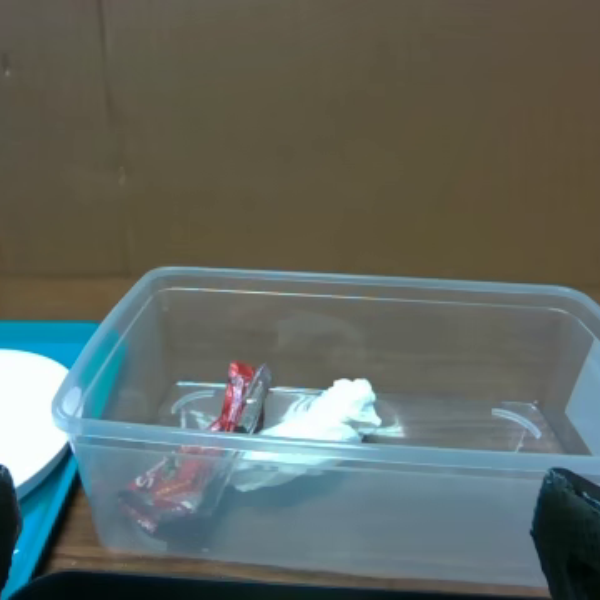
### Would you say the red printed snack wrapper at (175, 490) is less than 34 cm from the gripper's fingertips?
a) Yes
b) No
a

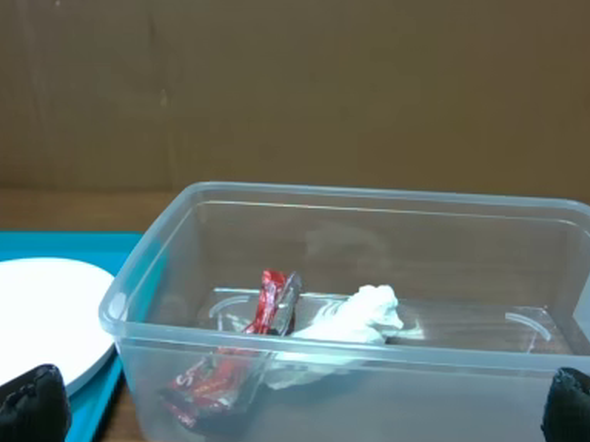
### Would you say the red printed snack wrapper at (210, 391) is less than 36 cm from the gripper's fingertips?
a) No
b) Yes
b

